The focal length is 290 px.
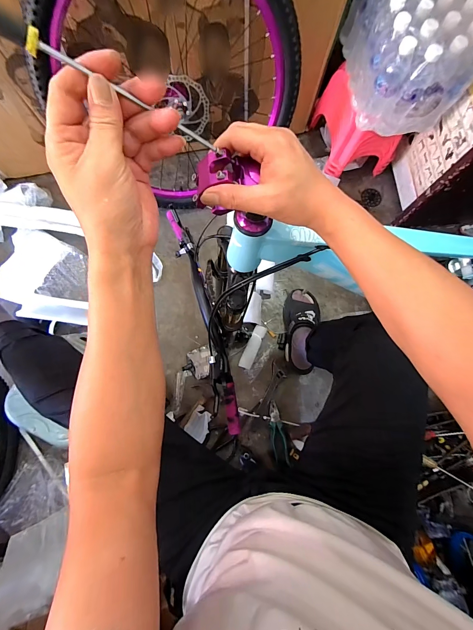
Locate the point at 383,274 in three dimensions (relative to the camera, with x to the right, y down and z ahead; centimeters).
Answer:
(13.7, -3.7, 26.9)

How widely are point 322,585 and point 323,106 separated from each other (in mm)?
1241

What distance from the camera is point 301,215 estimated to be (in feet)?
0.945

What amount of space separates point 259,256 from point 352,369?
252mm

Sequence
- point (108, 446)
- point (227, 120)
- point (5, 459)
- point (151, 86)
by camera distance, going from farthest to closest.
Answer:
1. point (227, 120)
2. point (5, 459)
3. point (108, 446)
4. point (151, 86)

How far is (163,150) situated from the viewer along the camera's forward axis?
25.0cm

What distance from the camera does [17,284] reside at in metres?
0.927

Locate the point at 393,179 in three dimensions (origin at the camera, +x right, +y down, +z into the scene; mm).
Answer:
(594, -514, 1092)

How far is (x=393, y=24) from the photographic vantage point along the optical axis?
26.18 inches

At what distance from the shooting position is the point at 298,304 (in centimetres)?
94.1

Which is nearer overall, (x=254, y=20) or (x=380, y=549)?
(x=380, y=549)

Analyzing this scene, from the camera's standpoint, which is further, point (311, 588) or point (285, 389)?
point (285, 389)

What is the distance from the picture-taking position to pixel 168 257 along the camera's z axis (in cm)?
101.2

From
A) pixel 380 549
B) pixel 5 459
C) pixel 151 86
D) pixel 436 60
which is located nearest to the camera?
pixel 151 86

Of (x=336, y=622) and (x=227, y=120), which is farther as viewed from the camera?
(x=227, y=120)

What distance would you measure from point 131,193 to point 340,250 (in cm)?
20.2

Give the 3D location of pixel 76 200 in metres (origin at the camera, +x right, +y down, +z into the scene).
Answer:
(-0.127, -0.091, 0.230)

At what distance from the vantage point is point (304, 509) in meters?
0.406

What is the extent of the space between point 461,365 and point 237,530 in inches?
14.24

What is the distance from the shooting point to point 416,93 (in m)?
0.713

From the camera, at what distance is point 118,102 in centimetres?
22.2

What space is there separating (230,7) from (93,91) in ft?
2.401

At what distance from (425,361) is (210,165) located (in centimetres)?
27.4
